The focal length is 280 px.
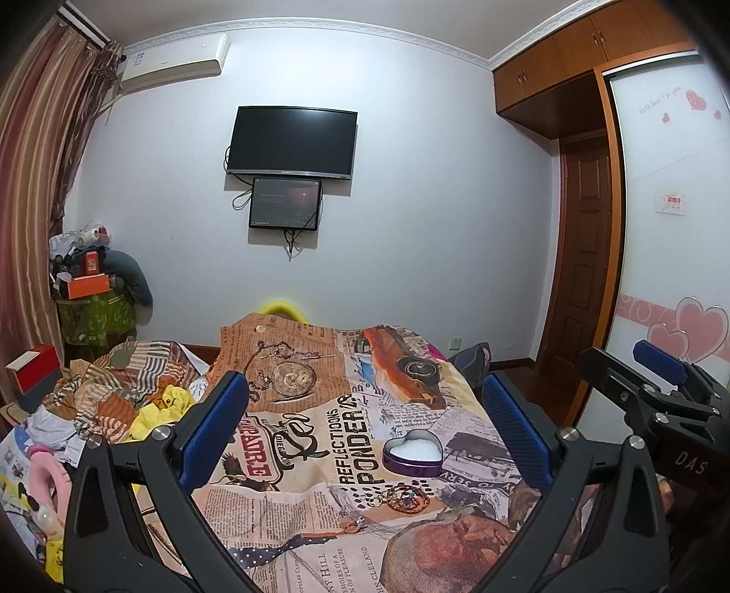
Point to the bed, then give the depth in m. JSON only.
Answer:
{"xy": [320, 365], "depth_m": 0.796}

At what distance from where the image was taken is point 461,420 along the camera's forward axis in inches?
20.26

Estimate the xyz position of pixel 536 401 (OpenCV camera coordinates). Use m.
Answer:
(1.199, 0.757, 1.602)

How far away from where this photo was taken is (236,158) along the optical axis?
1.305m

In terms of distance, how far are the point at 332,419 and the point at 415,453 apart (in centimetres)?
17.6

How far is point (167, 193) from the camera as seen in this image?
1308 mm

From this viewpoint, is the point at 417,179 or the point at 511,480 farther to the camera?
the point at 417,179

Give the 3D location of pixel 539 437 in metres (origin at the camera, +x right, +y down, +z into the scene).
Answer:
(0.055, 0.045, 0.067)

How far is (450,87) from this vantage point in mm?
1519

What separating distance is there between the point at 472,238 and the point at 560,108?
117.8cm

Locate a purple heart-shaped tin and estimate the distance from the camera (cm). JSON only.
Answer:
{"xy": [413, 452], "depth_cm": 39.6}

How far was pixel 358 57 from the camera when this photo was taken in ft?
4.458

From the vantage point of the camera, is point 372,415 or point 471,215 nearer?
point 372,415

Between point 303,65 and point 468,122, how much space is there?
1.181 meters

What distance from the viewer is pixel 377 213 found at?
161.7cm

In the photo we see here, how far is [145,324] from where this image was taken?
1.423 metres

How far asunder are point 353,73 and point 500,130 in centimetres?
113.3

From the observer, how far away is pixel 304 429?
1.616 ft

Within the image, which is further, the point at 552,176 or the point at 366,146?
the point at 552,176

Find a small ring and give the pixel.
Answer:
(351, 528)
